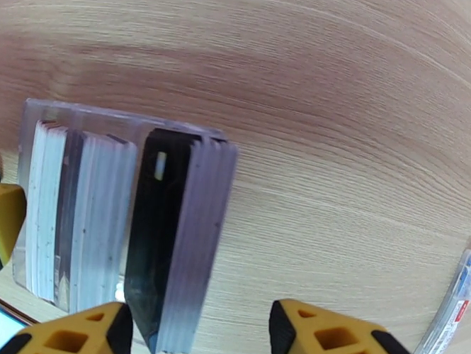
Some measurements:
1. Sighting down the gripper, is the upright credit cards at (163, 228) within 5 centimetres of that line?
yes
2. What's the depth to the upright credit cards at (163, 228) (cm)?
Close to 10 centimetres.
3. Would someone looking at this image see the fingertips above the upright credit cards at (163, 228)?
No.
